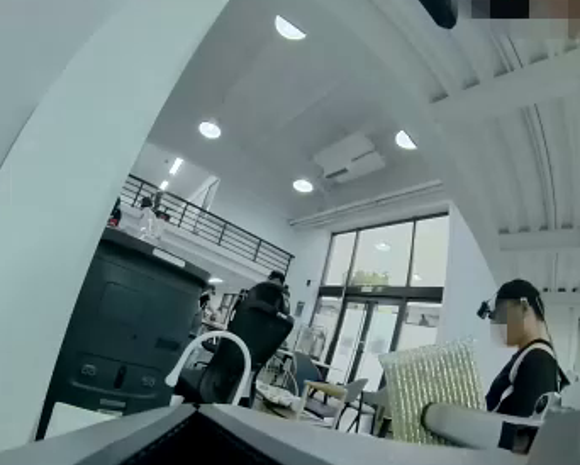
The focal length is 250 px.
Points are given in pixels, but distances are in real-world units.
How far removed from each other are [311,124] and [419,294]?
4.176 m

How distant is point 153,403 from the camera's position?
2.388 feet

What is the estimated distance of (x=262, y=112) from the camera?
537.1cm

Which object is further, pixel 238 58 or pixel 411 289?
pixel 411 289

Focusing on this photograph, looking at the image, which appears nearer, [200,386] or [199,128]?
[200,386]

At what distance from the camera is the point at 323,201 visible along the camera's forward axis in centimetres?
739.3

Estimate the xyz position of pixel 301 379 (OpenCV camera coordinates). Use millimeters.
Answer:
(160, 1251, 2055)

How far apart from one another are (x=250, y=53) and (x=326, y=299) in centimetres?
584.7

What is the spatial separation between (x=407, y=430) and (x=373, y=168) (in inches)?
250.01

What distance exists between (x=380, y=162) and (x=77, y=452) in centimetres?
638.8

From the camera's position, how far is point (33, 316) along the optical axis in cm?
26.9

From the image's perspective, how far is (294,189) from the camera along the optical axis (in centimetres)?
719.9

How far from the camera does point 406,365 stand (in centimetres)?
22.0

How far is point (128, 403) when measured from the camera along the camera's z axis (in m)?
0.645

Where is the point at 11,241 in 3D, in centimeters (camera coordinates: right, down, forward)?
(-45.3, -0.8, 26.3)

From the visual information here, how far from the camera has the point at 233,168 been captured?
21.420 ft

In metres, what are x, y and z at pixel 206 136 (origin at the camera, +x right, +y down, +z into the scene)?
(-1.860, -2.345, 5.852)

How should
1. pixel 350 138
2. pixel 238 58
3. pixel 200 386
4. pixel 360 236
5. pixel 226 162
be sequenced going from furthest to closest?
1. pixel 360 236
2. pixel 226 162
3. pixel 350 138
4. pixel 238 58
5. pixel 200 386

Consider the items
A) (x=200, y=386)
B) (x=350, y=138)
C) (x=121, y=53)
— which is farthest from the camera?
(x=350, y=138)

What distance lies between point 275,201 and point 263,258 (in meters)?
1.632

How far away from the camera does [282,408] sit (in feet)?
5.068

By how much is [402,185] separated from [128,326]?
6351 millimetres

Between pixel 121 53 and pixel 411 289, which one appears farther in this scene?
pixel 411 289
